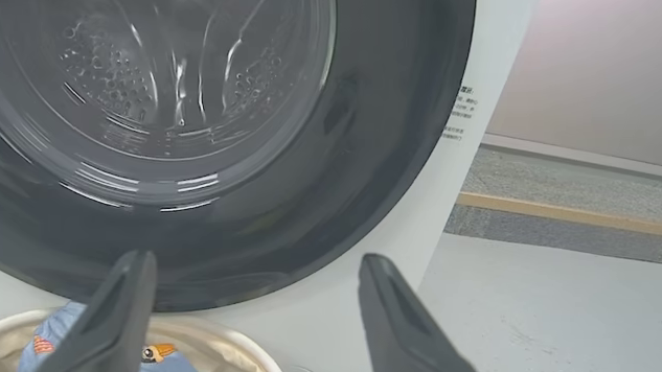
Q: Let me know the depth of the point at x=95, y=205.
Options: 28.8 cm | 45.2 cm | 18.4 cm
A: 45.2 cm
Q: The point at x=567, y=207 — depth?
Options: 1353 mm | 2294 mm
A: 1353 mm
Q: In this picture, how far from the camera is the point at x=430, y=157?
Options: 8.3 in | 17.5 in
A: 17.5 in
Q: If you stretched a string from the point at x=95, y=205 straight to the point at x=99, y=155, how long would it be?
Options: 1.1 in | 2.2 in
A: 2.2 in
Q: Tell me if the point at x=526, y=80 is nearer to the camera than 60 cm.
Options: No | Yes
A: No
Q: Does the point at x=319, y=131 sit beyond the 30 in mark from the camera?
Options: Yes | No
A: No
